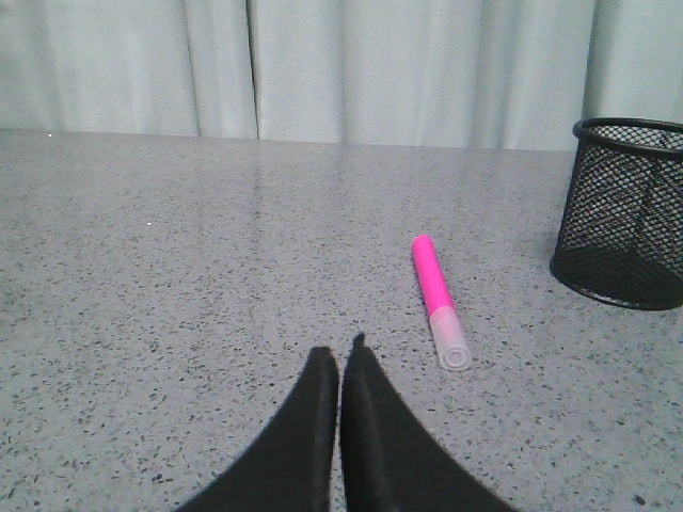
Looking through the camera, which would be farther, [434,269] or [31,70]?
[31,70]

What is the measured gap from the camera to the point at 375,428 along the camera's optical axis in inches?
3.14

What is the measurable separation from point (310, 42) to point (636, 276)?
43.6 centimetres

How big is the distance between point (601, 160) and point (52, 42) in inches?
23.53

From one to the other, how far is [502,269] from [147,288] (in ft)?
0.740

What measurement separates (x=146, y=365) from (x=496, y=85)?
54.3 centimetres

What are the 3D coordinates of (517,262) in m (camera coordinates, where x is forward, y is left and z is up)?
(0.362, -0.120, -0.019)

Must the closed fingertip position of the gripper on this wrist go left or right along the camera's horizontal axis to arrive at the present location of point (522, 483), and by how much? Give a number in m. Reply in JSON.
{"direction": "right", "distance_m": 0.067}

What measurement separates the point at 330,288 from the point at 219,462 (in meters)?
0.138

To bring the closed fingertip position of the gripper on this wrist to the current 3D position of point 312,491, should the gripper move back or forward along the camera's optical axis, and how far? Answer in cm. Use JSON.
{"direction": "back", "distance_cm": 5.3}

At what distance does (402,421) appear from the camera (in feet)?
0.268

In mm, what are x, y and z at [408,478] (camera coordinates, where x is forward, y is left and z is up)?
(67, -8, -31)

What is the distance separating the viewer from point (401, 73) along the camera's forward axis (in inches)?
24.87

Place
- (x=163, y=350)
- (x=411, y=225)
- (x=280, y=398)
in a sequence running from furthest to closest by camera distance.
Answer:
(x=411, y=225) > (x=163, y=350) > (x=280, y=398)

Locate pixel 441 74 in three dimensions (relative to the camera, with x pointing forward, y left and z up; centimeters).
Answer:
(61.4, -11.5, 18.7)

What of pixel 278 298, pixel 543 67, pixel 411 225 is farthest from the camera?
pixel 543 67

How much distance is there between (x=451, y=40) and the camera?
1.958 ft

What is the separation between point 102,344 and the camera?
0.263 m

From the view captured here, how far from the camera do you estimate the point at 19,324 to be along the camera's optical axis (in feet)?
0.904

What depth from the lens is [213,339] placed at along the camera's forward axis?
0.882ft

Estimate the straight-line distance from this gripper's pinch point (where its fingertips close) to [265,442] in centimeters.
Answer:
4.2

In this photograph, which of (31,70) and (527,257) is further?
(31,70)

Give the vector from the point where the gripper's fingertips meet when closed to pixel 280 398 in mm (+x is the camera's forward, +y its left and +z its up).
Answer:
(115, 27, -39)

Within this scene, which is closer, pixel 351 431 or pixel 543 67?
pixel 351 431

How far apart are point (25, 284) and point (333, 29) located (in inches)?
16.98

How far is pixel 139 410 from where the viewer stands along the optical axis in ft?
0.731

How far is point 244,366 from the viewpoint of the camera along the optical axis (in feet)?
0.822
